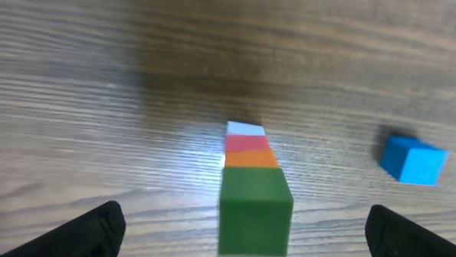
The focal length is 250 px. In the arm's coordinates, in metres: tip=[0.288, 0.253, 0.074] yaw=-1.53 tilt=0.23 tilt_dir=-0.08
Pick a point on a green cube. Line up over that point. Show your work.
Green cube: at (255, 209)
Going straight down, the gripper lands at: (244, 217)
Gap right in the picture ~ 0.003 m
Gap up in the picture ~ 0.012 m
Picture right, in the arm's axes = (cos(yaw), sin(yaw)) = (cos(-1.53), sin(-1.53)) = (0.041, -0.999)
Picture up, in the arm's axes = (-sin(yaw), cos(yaw)) = (0.999, 0.041)
Move = gap right * picture right + gap up * picture up = 0.003 * (0.041, -0.999) + 0.012 * (0.999, 0.041) = (0.012, -0.003) m
Target = tip + move = (0.288, 0.253) + (0.012, -0.003) = (0.300, 0.250) m
Distance to move = sqrt(0.012**2 + (-0.003)**2) = 0.012 m
Lined up before moving (within 0.02 m)? 0.012 < 0.02, so yes
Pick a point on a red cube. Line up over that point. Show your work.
Red cube: at (245, 143)
Going straight down, the gripper lands at: (244, 217)
Gap right in the picture ~ 0.001 m
Gap up in the picture ~ 0.016 m
Picture right, in the arm's axes = (cos(yaw), sin(yaw)) = (cos(-1.53), sin(-1.53)) = (0.041, -0.999)
Picture up, in the arm's axes = (-sin(yaw), cos(yaw)) = (0.999, 0.041)
Move = gap right * picture right + gap up * picture up = 0.001 * (0.041, -0.999) + 0.016 * (0.999, 0.041) = (0.016, 0.000) m
Target = tip + move = (0.288, 0.253) + (0.016, 0.000) = (0.304, 0.253) m
Distance to move = sqrt(0.016**2 + 0.000**2) = 0.016 m
Lined up before moving (within 0.02 m)? 0.016 < 0.02, so yes
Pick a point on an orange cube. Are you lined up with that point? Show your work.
Orange cube: at (250, 159)
Going straight down, the gripper lands at: (244, 217)
Gap right in the picture ~ 0.003 m
Gap up in the picture ~ 0.016 m
Picture right, in the arm's axes = (cos(yaw), sin(yaw)) = (cos(-1.53), sin(-1.53)) = (0.041, -0.999)
Picture up, in the arm's axes = (-sin(yaw), cos(yaw)) = (0.999, 0.041)
Move = gap right * picture right + gap up * picture up = 0.003 * (0.041, -0.999) + 0.016 * (0.999, 0.041) = (0.016, -0.002) m
Target = tip + move = (0.288, 0.253) + (0.016, -0.002) = (0.304, 0.251) m
Distance to move = sqrt(0.016**2 + (-0.002)**2) = 0.016 m
Lined up (within 0.02 m)? 0.016 < 0.02, so yes
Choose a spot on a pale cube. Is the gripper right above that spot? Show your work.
Pale cube: at (244, 128)
Going straight down, the gripper lands at: (244, 217)
Gap right in the picture ~ 0.001 m
Gap up in the picture ~ 0.018 m
Picture right, in the arm's axes = (cos(yaw), sin(yaw)) = (cos(-1.53), sin(-1.53)) = (0.041, -0.999)
Picture up, in the arm's axes = (-sin(yaw), cos(yaw)) = (0.999, 0.041)
Move = gap right * picture right + gap up * picture up = 0.001 * (0.041, -0.999) + 0.018 * (0.999, 0.041) = (0.018, 0.000) m
Target = tip + move = (0.288, 0.253) + (0.018, 0.000) = (0.306, 0.253) m
Distance to move = sqrt(0.018**2 + 0.000**2) = 0.018 m
Lined up (within 0.02 m)? 0.018 < 0.02, so yes
